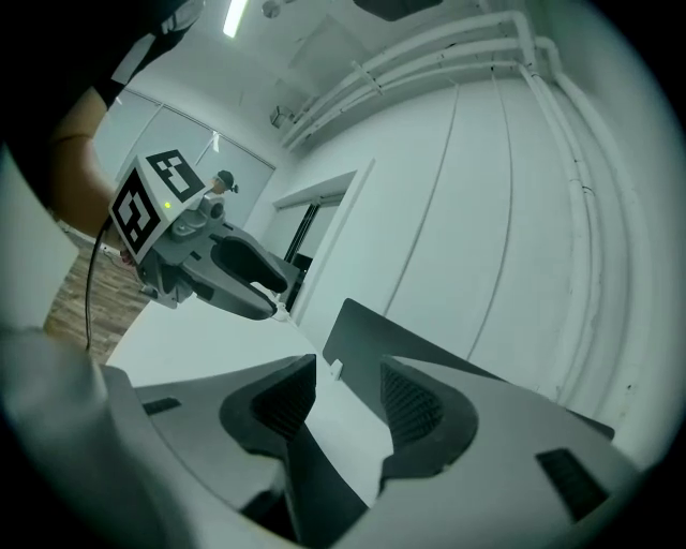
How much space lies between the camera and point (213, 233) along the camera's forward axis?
0.142m

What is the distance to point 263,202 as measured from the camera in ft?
6.991

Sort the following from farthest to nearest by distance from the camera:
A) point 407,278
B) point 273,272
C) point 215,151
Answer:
point 215,151, point 407,278, point 273,272

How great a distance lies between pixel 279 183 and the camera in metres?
2.179

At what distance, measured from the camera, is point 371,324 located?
0.398 metres

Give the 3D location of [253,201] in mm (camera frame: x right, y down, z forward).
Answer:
(-1354, -1139, 2130)

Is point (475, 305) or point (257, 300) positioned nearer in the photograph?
point (257, 300)

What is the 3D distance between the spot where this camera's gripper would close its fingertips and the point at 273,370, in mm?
43

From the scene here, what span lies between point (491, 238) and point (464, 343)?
337 mm

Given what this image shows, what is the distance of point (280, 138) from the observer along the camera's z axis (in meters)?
2.118

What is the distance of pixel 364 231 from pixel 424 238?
1.015 ft

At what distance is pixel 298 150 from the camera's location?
2.189 meters

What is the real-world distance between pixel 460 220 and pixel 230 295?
0.673m

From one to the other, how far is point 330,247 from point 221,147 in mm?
2860

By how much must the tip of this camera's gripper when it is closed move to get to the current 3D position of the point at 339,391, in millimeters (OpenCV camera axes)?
(-3, 248, 263)

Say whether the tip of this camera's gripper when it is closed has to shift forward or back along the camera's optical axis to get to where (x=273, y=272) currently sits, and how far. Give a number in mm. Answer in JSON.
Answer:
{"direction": "forward", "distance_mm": 89}

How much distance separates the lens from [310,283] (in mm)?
846

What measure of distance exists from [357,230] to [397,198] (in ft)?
0.828

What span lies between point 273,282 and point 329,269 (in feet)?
2.168

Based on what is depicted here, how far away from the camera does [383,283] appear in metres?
0.622

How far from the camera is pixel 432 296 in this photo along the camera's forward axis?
483 mm

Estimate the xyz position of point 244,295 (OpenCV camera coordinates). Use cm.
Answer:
(-8.9, 1.7, 13.3)

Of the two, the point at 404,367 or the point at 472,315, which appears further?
the point at 472,315

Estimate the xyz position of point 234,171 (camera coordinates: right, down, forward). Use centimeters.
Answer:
(-170.2, -164.8, 197.8)

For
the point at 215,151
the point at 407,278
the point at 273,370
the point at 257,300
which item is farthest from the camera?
the point at 215,151

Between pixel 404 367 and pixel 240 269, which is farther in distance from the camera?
pixel 240 269

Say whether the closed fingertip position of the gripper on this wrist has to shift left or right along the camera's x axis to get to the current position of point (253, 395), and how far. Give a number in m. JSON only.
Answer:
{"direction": "left", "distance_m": 0.029}
